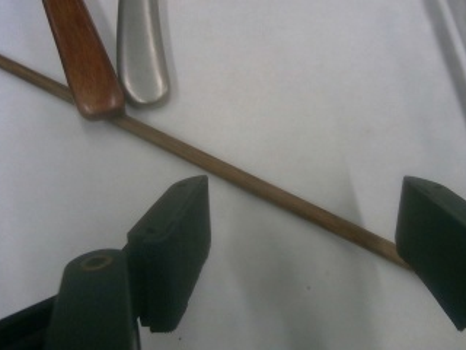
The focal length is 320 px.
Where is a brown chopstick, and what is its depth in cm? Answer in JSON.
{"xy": [258, 187], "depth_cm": 12.3}
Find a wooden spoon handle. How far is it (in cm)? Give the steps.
Pixel: (83, 59)
Edges: (63, 64), (104, 49)
Apparent size = sqrt((104 - 63)^2 + (64 - 49)^2) = 44 px
Physical size: about 1.5 cm
Distance from the camera = focal length * physical size / apparent size = 320 * 1.5 / 44 = 10.9 cm
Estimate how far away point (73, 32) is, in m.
0.118
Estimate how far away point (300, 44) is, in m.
0.134
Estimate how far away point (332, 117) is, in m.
0.131
